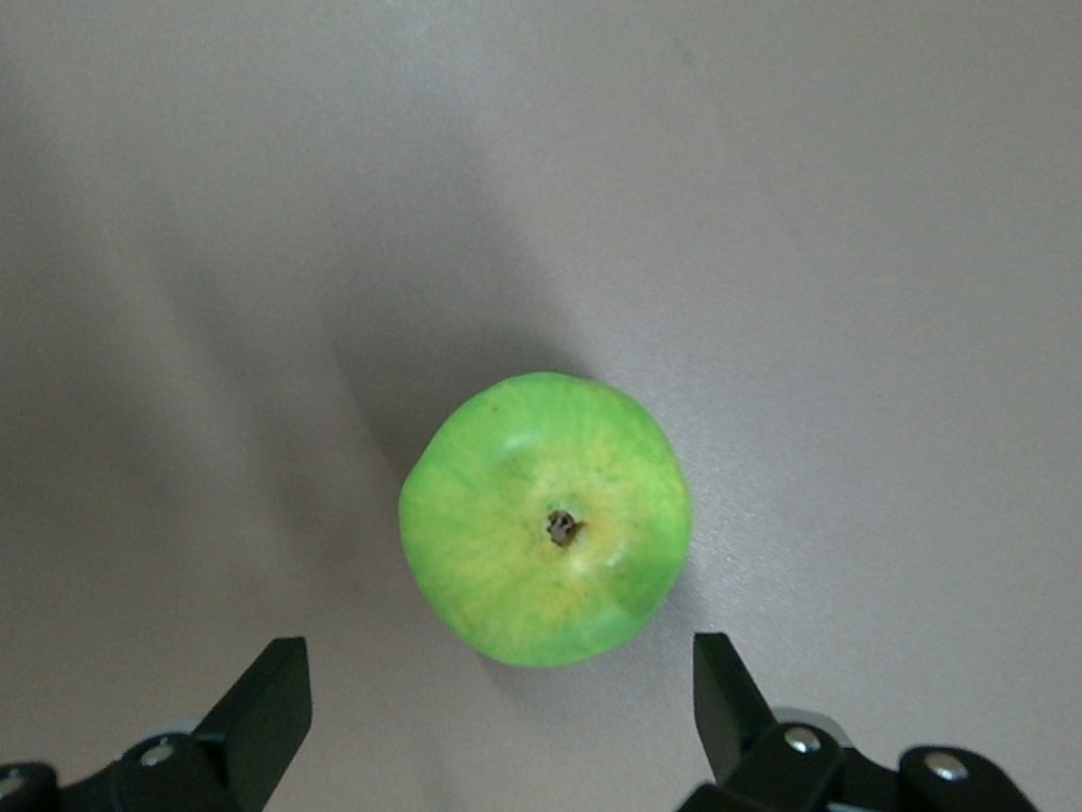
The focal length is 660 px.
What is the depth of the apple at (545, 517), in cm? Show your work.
Physical size ≈ 7.0 cm
Endpoints: (482, 391), (611, 648)
Apparent size = sqrt((611 - 482)^2 + (648 - 391)^2) = 288 px
Depth = focal length * physical size / apparent size = 660 * 7.0 / 288 = 16.0 cm
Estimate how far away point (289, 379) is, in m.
0.217
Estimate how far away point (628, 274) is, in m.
0.216
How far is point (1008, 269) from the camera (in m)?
0.213
